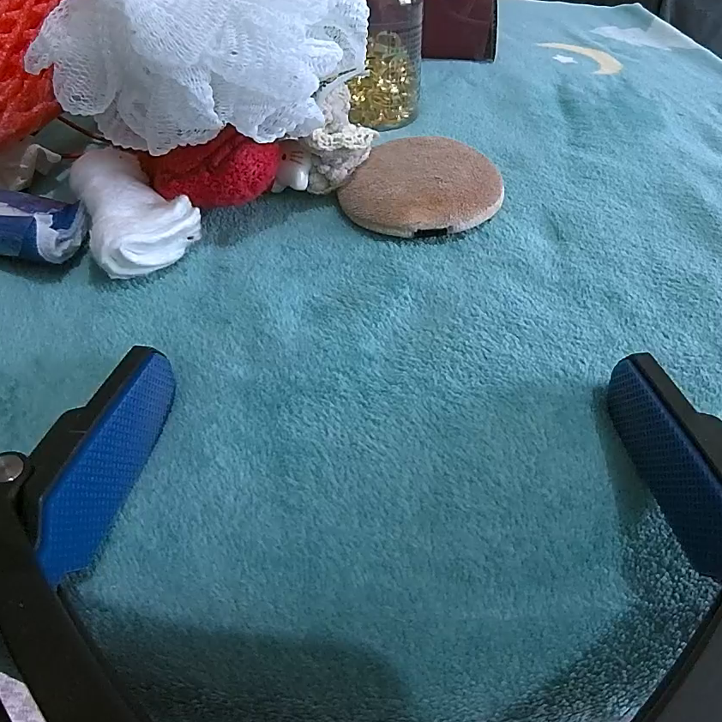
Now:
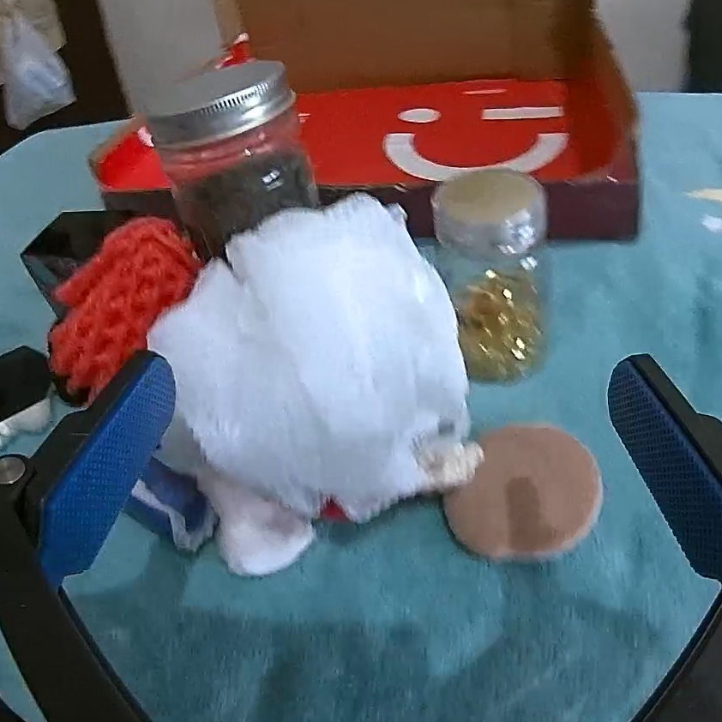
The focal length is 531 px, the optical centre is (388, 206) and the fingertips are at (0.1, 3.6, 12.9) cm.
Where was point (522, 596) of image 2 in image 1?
[445, 266]
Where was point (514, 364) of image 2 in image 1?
[389, 110]
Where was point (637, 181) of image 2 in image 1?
out of view
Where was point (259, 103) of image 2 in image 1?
out of view
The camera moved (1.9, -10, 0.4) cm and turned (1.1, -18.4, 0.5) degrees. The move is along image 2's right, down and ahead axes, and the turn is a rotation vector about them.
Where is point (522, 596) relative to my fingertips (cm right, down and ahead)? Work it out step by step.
Match in image 1: (445, 266)
Lens distortion: too large to triangulate
Depth by eye ≈ 12.6 cm
Right of the camera ≈ 4.1 cm
Down from the camera ≈ 11.9 cm
Offset = (right, down, depth) - fingertips = (4.1, 11.9, 12.6) - (0.1, 3.6, 12.9) = (4.0, 8.3, -0.3) cm
Between the fingers? no
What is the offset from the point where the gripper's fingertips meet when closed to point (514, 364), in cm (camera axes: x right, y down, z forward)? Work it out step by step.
Match in image 1: (389, 110)
Lens distortion: small
With the camera's turn undone = (389, 110) rotated by (-1.1, 18.4, -0.5) degrees = (565, 115)
Shift in y = 115 - 364 = -249 px
Pixels from centre = 115 - 206 = -91 px
Depth = (focal length * move down - pixels from centre * move ahead) / shift = (531 * (-10) - (-91) * 0.4) / (-249) = (-5310 - (-36.4)) / (-249) = -5273.6 / (-249) = 21.2 cm
Right of the camera ≈ 5.3 cm
Down from the camera ≈ 6.6 cm
Offset = (right, down, depth) - fingertips = (5.3, 6.6, 21.2) - (0.1, 3.6, 12.9) = (5.2, 3.0, 8.3) cm
Between the fingers? no
